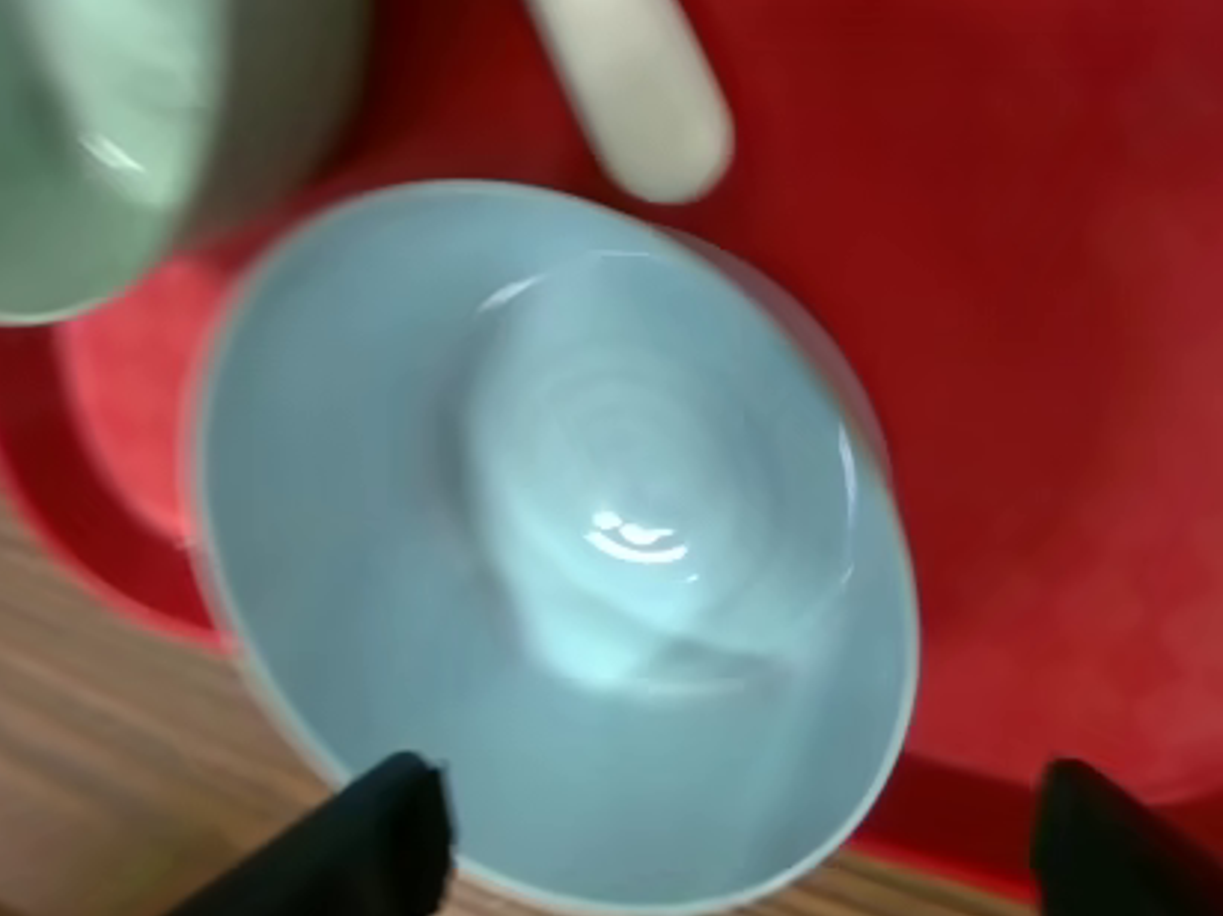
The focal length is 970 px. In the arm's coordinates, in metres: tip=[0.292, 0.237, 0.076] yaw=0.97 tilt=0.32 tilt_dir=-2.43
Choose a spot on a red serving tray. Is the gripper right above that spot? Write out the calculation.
Red serving tray: at (1209, 188)
Where the gripper would land: (871, 513)
Offset right in the picture ≈ 0.045 m
Offset up in the picture ≈ 0.054 m
Picture right, in the arm's axes = (cos(yaw), sin(yaw)) = (cos(0.97), sin(0.97)) = (0.565, 0.825)
Picture up, in the arm's axes = (-sin(yaw), cos(yaw)) = (-0.825, 0.565)
Move = offset right * picture right + offset up * picture up = 0.045 * (0.565, 0.825) + 0.054 * (-0.825, 0.565) = (-0.019, 0.068) m
New position = tip + move = (0.292, 0.237) + (-0.019, 0.068) = (0.273, 0.305) m
Distance to move = sqrt((-0.019)^2 + 0.068^2) = 0.071 m
Lined up (within 0.02 m)? 0.071 >= 0.02, so no
